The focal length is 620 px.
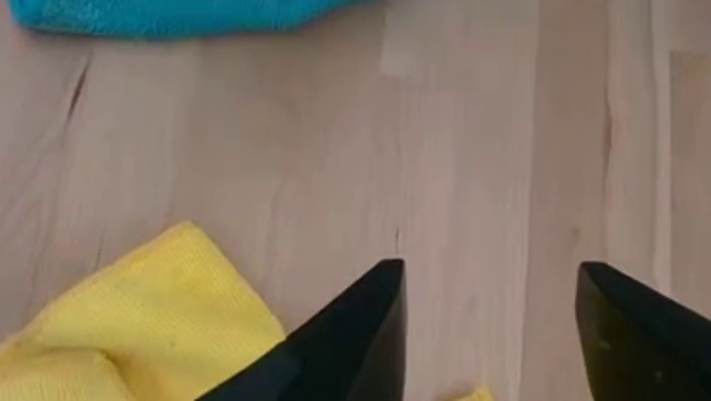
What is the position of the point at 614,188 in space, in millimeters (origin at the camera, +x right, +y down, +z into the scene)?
(155, -7, 359)

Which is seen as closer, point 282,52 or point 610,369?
point 610,369

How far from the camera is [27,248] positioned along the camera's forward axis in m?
0.30

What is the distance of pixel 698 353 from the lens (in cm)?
6.7

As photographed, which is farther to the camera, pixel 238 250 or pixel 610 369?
pixel 238 250

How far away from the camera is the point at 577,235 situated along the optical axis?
349 millimetres

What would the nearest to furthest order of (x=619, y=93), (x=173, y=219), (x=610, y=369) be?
(x=610, y=369) → (x=173, y=219) → (x=619, y=93)

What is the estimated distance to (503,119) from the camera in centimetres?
35.4

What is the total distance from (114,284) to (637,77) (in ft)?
1.04

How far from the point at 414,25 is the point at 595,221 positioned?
154 mm

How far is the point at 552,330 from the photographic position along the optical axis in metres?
0.34

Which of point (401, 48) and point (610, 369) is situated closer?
point (610, 369)

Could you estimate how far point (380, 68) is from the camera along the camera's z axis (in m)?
0.35

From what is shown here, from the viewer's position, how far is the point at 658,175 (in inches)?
14.46

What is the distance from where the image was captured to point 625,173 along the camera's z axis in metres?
0.36

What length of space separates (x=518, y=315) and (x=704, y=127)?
0.18 m

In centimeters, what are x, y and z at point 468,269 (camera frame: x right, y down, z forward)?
(6.1, 3.7, 33.3)

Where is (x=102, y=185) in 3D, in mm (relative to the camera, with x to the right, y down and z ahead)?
(-118, -7, 308)

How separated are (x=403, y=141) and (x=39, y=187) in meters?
0.18

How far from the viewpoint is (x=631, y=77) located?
14.87 inches

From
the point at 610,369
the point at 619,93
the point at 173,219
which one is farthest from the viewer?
the point at 619,93

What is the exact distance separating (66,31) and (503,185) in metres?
0.23

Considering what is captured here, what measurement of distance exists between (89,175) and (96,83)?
0.150 ft
